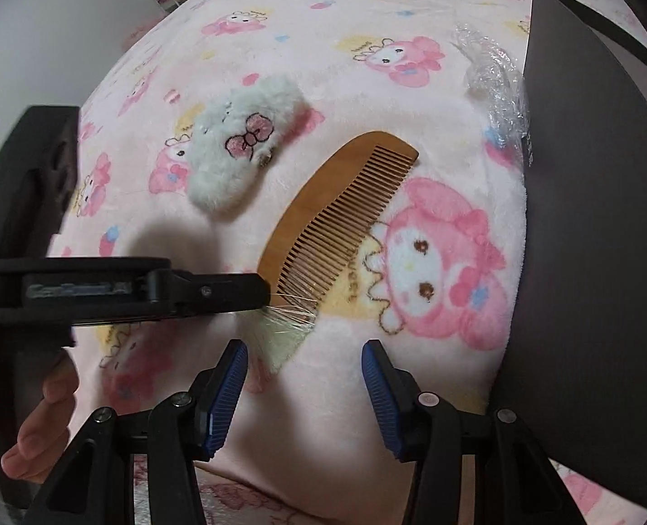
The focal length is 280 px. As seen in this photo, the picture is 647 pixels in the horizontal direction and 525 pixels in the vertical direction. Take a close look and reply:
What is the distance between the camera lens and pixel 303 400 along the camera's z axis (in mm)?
116

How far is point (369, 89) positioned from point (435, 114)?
0.054 meters

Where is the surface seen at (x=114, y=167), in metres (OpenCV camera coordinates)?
(-0.222, -0.105, 0.226)

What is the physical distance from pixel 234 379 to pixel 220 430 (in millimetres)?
25

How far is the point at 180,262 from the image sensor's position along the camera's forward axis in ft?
0.542

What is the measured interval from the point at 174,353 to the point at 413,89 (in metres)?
0.236

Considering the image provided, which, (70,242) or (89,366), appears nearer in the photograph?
(89,366)

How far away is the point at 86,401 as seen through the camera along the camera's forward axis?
144 mm

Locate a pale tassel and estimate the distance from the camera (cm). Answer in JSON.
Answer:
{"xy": [282, 334], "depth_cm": 13.2}

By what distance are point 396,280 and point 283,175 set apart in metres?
0.094

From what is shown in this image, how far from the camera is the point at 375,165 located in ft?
0.489

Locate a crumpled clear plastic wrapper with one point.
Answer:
(496, 80)

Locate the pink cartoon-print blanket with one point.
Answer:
(399, 17)

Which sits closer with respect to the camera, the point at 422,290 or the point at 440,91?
the point at 422,290

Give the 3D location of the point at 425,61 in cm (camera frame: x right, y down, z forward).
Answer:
(8.6, -16.4, 17.5)

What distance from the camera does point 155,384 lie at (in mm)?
134

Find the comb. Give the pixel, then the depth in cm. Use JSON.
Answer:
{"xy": [340, 211], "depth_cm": 14.6}

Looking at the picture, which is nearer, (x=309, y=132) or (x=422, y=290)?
(x=422, y=290)

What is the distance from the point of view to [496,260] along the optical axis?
0.116 metres

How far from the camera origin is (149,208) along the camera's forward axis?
0.189m

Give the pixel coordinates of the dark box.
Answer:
(589,243)

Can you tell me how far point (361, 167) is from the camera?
0.496 feet
